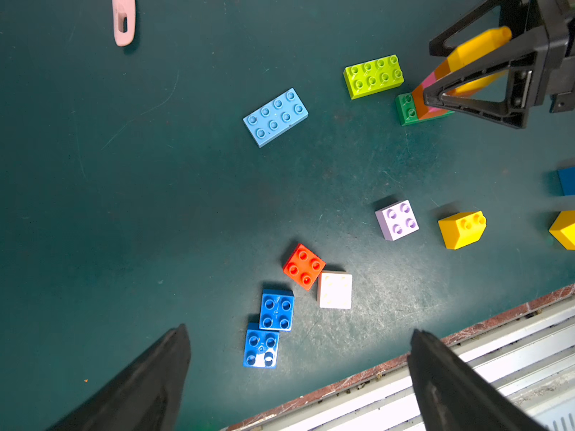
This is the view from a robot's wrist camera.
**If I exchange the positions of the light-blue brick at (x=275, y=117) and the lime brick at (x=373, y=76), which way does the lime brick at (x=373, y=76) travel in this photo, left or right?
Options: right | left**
left

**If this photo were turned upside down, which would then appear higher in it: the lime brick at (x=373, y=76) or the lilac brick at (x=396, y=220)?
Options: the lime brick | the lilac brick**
the lilac brick

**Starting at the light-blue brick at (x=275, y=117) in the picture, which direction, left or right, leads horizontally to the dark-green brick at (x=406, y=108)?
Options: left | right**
right

